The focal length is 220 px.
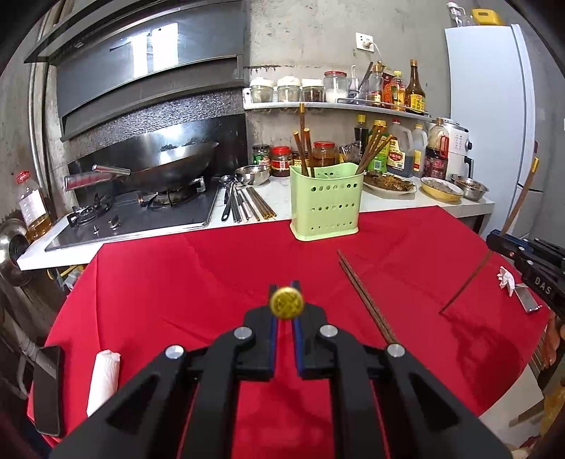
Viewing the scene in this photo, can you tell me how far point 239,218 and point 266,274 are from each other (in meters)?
0.225

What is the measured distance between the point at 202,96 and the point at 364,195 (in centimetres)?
70.2

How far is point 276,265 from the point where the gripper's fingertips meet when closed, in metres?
0.241

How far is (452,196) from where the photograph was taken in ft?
1.865

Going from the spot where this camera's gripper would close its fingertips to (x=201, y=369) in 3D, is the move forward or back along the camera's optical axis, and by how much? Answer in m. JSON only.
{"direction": "back", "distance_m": 0.066}

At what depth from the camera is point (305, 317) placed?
91 mm

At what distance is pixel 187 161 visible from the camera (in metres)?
0.514

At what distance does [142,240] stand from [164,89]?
23.36 inches

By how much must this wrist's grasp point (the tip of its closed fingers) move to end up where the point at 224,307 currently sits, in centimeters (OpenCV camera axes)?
(-8.2, 6.6, 16.5)

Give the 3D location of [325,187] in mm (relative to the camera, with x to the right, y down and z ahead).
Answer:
(80, -92, 382)

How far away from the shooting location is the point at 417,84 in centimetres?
62.4

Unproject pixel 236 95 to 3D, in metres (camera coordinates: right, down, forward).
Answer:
(-0.175, -0.546, 0.692)

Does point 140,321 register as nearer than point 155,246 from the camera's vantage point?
Yes

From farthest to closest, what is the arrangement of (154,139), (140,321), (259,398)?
(154,139) → (140,321) → (259,398)

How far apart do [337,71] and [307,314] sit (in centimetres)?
83.6

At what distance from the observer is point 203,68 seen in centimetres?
58.3

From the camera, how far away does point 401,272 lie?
13.21 inches

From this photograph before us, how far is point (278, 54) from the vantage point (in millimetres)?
620

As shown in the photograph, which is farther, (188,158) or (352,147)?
(352,147)

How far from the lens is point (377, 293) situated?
30.2cm

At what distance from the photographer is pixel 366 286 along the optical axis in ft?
1.039

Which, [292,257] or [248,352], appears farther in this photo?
[292,257]

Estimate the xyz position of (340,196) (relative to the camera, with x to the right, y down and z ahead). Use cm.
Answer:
(11.1, -7.9, 39.9)

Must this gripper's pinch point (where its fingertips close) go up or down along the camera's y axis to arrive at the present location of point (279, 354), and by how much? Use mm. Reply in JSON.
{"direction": "down", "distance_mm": 102}

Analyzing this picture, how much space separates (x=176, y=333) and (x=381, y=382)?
27.4 centimetres

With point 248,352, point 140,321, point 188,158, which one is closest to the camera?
point 248,352

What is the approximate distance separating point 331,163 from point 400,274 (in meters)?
0.600
